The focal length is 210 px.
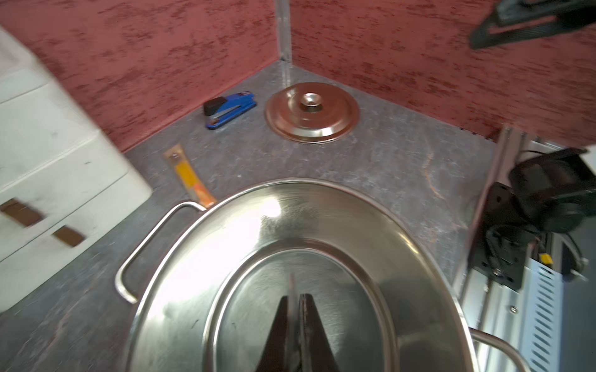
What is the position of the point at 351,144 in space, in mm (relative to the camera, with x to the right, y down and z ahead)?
(131, -96, 521)

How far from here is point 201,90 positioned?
64.2 cm

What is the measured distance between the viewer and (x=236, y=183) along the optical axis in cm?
45.7

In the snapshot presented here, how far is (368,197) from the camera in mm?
232

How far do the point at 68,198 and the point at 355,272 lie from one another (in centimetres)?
45.6

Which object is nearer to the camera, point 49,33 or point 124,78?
point 49,33

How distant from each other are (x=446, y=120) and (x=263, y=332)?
695 millimetres

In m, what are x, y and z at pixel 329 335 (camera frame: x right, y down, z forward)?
(0.044, 0.195, 0.296)

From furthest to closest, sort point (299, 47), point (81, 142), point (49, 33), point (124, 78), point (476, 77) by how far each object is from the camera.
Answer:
point (299, 47)
point (476, 77)
point (124, 78)
point (49, 33)
point (81, 142)

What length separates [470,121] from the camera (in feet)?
1.933

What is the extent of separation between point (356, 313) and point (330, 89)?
0.556 metres

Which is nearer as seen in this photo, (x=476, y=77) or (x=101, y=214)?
(x=101, y=214)

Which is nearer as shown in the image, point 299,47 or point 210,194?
point 210,194

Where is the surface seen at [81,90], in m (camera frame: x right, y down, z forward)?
(-0.448, -0.185, 0.433)

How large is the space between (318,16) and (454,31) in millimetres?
389

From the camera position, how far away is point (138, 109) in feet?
1.742

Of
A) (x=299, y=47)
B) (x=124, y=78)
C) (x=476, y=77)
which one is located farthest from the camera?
(x=299, y=47)

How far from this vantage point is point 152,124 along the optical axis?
22.43 inches

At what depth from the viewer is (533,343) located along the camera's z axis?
0.289 m

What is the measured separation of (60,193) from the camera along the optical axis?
311 mm

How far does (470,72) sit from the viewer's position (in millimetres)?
525

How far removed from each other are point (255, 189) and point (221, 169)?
27.3cm

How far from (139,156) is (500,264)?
0.745 metres
